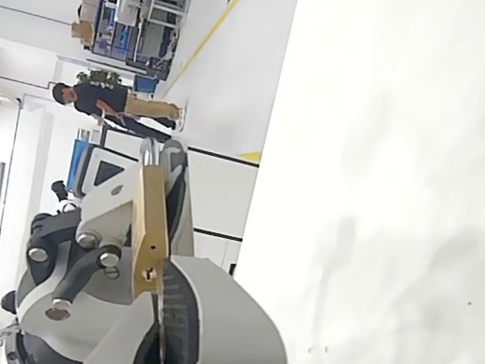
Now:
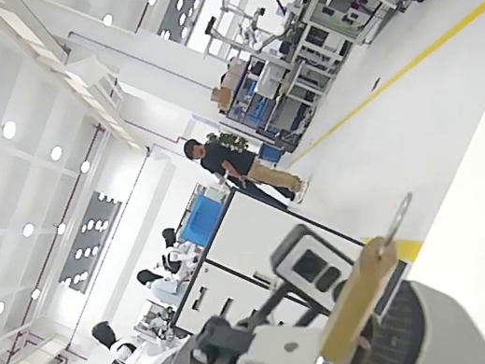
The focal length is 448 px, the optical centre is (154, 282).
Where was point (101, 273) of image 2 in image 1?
[1, 241]
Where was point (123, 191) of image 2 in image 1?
[4, 151]
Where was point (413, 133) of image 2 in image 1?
[269, 40]
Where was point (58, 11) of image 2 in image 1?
out of view
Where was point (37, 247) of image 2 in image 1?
out of view
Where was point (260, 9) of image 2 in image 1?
out of view
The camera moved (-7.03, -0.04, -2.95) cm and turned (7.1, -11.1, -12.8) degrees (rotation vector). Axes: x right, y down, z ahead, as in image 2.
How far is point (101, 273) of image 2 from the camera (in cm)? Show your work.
Match in image 1: (1, 241)
Lens distortion: small
Without the rotation = (1, 241) rotated by (-7.1, 11.1, 12.8) degrees = (99, 275)
Disparity in x = 99 - 101 = -2 px, too small to triangulate
Estimated depth ≈ 658.6 cm
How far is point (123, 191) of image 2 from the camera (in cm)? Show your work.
Match in image 1: (4, 151)
Lens distortion: small
Without the rotation = (4, 151) rotated by (-7.1, 11.1, 12.8) degrees = (122, 195)
Disparity in y = 195 - 191 = 4 px, too small to triangulate
Estimated depth ≈ 647.2 cm
